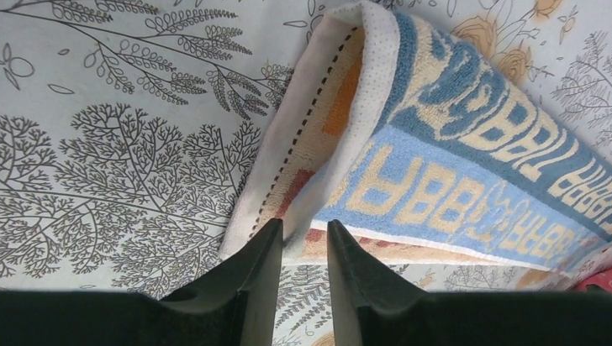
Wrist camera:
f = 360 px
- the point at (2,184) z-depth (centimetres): 12
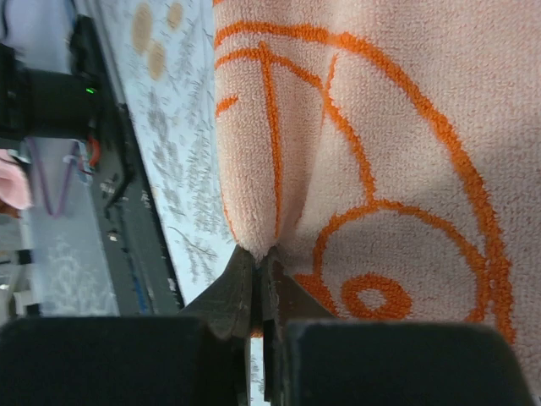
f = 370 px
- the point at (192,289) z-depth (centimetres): 26
